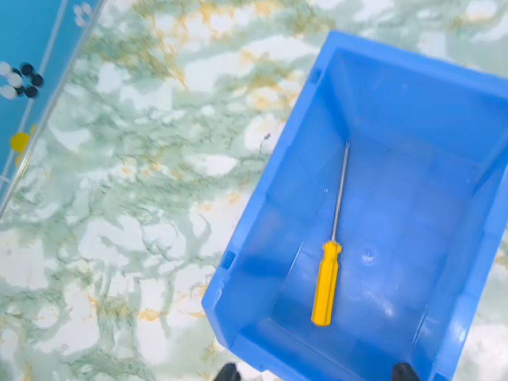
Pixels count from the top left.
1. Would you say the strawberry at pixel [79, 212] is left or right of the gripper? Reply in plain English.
This photo doesn't show any strawberry.
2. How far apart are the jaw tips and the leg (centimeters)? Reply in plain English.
I can't find the leg in this picture.
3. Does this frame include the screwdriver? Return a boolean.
true
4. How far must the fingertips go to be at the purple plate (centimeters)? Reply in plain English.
I can't spot any purple plate.
